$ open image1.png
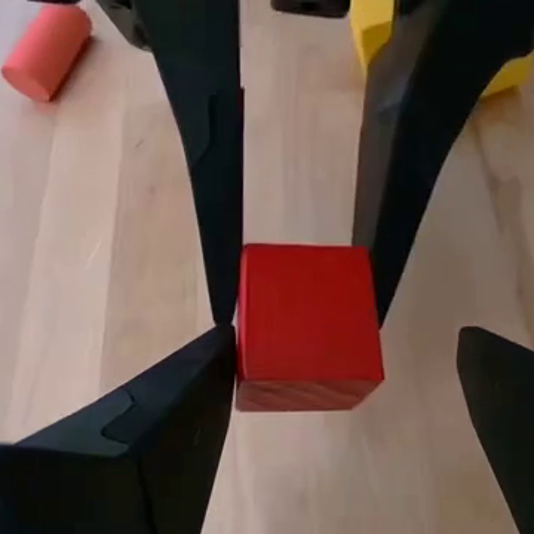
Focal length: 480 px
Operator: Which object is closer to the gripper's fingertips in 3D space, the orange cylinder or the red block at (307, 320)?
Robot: the red block
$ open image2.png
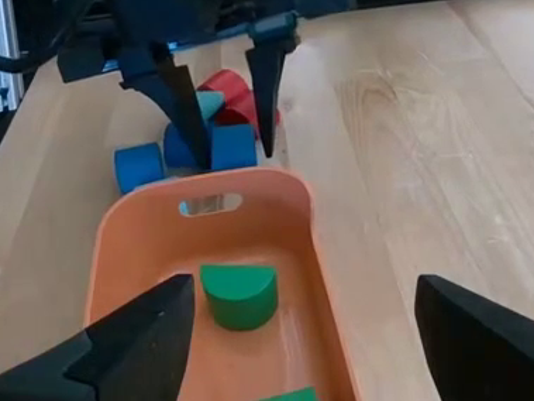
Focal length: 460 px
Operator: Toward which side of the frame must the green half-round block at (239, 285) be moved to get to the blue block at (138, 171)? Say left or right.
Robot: left
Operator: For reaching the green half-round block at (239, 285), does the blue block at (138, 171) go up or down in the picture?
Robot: down
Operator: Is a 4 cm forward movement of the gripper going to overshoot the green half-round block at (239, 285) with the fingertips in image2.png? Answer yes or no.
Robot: no
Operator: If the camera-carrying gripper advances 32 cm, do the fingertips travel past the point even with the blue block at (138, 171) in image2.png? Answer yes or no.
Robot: yes
